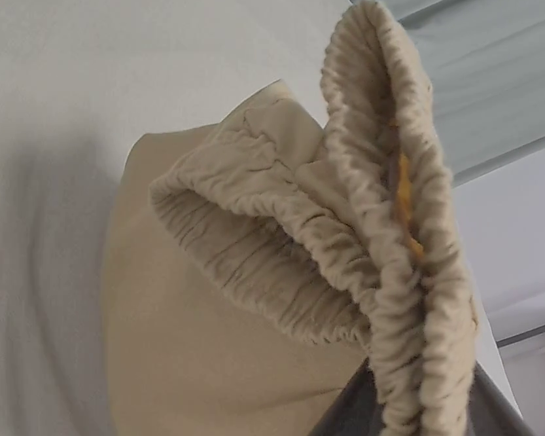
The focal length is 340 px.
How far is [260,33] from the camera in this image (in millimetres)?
454

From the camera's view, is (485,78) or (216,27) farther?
(485,78)

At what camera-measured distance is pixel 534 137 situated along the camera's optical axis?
1.533 m

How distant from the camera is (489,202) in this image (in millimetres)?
1776

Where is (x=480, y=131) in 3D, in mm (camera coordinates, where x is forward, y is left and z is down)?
(1550, -1093, -462)

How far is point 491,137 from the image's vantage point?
61.82 inches

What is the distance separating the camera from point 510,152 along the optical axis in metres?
1.667

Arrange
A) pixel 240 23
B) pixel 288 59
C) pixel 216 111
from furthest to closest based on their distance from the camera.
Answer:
1. pixel 288 59
2. pixel 240 23
3. pixel 216 111

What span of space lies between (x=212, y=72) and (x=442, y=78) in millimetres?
1296

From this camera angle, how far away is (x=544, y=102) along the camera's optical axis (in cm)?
129.1

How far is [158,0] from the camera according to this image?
313mm

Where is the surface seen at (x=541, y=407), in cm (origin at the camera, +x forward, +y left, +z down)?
(179.7, -178.3, 150.1)

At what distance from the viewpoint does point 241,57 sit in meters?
0.399

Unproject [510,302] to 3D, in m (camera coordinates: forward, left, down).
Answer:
(1.901, -1.547, 0.637)

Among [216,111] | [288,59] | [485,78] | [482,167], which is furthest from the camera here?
[482,167]

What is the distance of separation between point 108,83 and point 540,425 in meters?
2.983

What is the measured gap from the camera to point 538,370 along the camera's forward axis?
1842 mm

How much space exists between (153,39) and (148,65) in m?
0.032

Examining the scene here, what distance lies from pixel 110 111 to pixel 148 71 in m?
0.060

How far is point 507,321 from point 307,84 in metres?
2.364

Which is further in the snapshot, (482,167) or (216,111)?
(482,167)

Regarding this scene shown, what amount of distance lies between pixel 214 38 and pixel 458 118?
4.963ft
